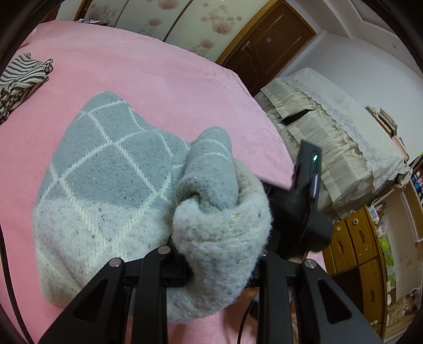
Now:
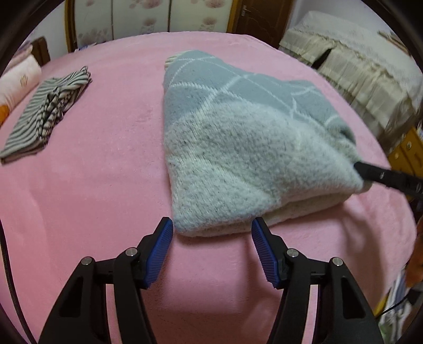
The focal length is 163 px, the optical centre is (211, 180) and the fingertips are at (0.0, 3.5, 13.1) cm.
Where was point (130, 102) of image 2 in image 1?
[52, 137]
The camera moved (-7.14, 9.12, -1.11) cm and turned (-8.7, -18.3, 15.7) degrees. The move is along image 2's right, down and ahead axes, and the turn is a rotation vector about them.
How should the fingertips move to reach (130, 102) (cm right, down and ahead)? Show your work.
In image 1: (52, 137)
Lens distortion: too large to triangulate
Depth ≈ 22.6 cm
Right of the camera ≈ -13.5 cm
Down from the camera ≈ -13.0 cm
From the fingertips = (right, down, depth) − fingertips = (-13.5, -13.0, 22.6) − (0.0, 3.5, 13.1) = (-13.5, -16.5, 9.5) cm
Between the fingers? no
